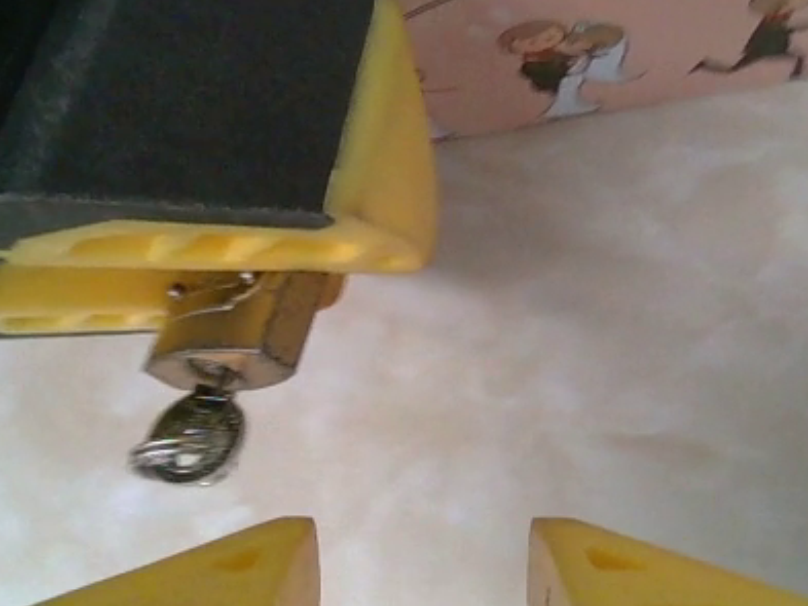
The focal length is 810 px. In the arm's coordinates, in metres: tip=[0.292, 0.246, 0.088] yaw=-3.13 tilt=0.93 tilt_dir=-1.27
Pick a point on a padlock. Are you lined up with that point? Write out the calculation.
Padlock: pixel (243, 331)
Spot straight below the gripper: (566, 583)
Error right in the picture ≈ -0.028 m
Error up in the picture ≈ 0.031 m
Picture right, in the arm's axes = (cos(yaw), sin(yaw)) = (cos(-3.13), sin(-3.13)) = (-1.000, -0.012)
Picture up, in the arm's axes = (-sin(yaw), cos(yaw)) = (0.012, -1.000)
Move = error right × picture right + error up × picture up = -0.028 × (-1.000, -0.012) + 0.031 × (0.012, -1.000) = (0.028, -0.031) m
New position = tip + move = (0.292, 0.246) + (0.028, -0.031) = (0.320, 0.215) m
Distance to move = √(0.028² + (-0.031)²) = 0.042 m
Lined up (within 0.02 m)? 0.042 ≥ 0.02, so no
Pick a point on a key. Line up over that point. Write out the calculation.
Key: pixel (190, 436)
Spot straight below the gripper: (566, 583)
Error right in the picture ≈ -0.037 m
Error up in the picture ≈ 0.017 m
Picture right, in the arm's axes = (cos(yaw), sin(yaw)) = (cos(-3.13), sin(-3.13)) = (-1.000, -0.012)
Picture up, in the arm's axes = (-sin(yaw), cos(yaw)) = (0.012, -1.000)
Move = error right × picture right + error up × picture up = -0.037 × (-1.000, -0.012) + 0.017 × (0.012, -1.000) = (0.037, -0.017) m
New position = tip + move = (0.292, 0.246) + (0.037, -0.017) = (0.329, 0.229) m
Distance to move = √(0.037² + (-0.017)²) = 0.041 m
Lined up before moving (within 0.02 m)? 0.041 ≥ 0.02, so no
